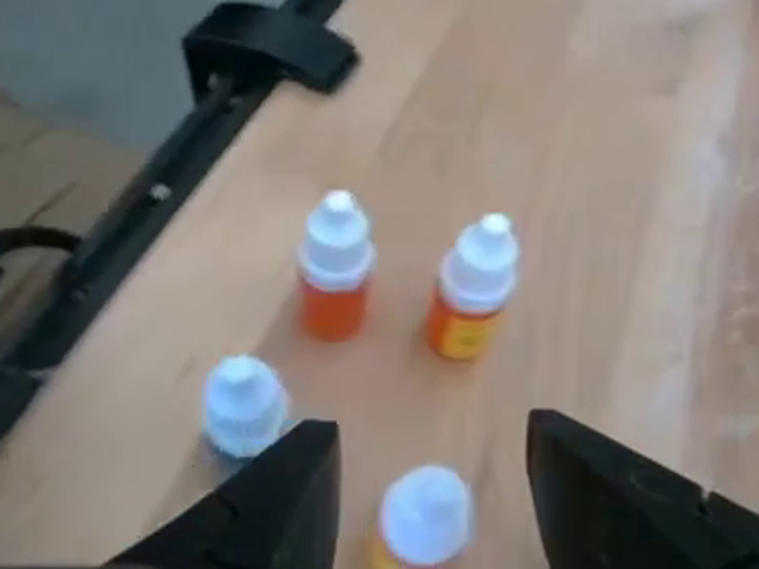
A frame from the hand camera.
With col = 1 - int(2 * x / width), which index would the white-capped dropper bottle located at 243,396 get, column 0 or column 1? column 1
If this picture were rotated 90 degrees clockwise, which of the small orange bottle located at 335,257 or the white-capped dropper bottle located at 243,396 would be further left? the white-capped dropper bottle
